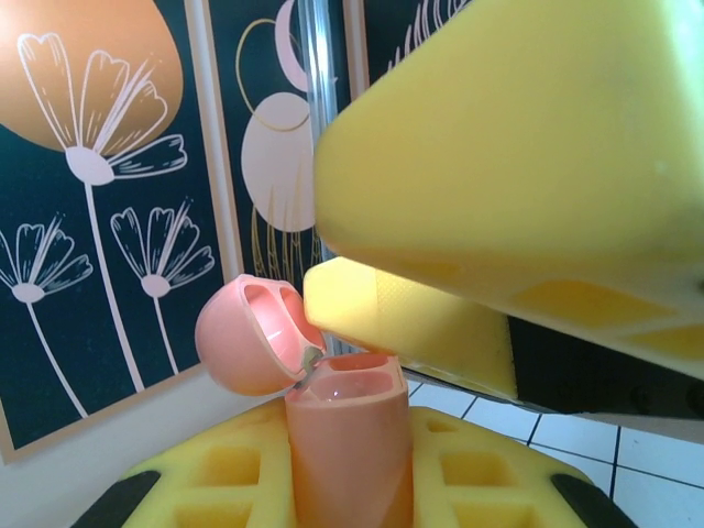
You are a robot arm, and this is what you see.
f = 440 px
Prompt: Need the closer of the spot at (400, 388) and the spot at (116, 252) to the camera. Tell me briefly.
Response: The spot at (400, 388), by the look of it.

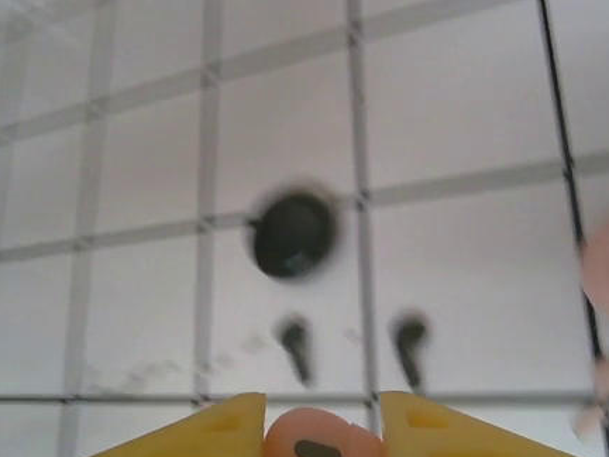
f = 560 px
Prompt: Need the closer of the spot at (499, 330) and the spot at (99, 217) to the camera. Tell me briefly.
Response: The spot at (499, 330), by the look of it.

